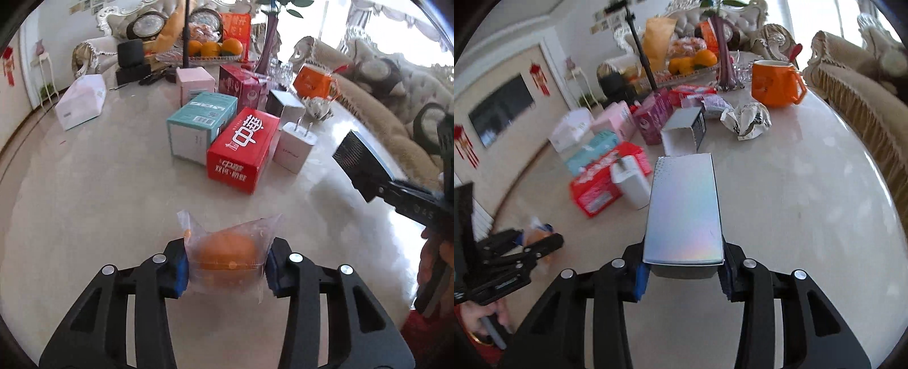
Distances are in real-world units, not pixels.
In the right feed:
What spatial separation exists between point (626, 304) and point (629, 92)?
56.3 cm

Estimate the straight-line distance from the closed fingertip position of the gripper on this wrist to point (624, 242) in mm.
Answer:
69

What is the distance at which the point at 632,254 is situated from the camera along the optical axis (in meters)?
0.08

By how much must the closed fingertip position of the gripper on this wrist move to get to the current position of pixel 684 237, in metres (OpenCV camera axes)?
(-0.001, -0.010, -0.043)

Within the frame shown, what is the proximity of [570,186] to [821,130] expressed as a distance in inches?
14.15

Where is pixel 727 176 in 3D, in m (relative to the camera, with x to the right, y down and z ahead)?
(0.046, -0.010, 0.180)

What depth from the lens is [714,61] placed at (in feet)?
1.39

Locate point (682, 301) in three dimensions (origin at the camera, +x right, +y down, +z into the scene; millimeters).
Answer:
(-1, 85, 108)

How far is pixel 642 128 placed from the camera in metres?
0.24

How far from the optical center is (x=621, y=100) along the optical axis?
485 millimetres

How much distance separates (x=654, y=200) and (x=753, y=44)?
4.866 feet

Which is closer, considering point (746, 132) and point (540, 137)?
point (746, 132)

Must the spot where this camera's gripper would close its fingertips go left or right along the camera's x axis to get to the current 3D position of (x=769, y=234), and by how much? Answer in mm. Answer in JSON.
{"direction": "right", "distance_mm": 69}

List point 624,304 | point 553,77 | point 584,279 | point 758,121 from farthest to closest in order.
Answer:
point 553,77
point 758,121
point 624,304
point 584,279

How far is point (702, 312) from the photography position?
0.10m

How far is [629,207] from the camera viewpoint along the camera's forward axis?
188mm

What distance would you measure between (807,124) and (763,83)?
0.332ft

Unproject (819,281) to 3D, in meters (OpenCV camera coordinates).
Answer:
(0.101, 0.071, 0.085)

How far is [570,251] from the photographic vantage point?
0.536 feet

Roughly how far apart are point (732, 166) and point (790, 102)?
183 millimetres

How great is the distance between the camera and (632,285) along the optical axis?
0.206 ft

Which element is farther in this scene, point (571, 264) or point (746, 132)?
point (746, 132)

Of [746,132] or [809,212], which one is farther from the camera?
[746,132]

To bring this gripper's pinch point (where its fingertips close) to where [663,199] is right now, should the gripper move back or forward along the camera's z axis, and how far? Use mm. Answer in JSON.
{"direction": "back", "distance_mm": 28}

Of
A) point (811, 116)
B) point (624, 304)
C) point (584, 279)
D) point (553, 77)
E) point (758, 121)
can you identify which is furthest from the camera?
point (553, 77)

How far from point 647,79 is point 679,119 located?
0.47 m

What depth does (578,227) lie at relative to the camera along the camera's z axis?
0.610 ft
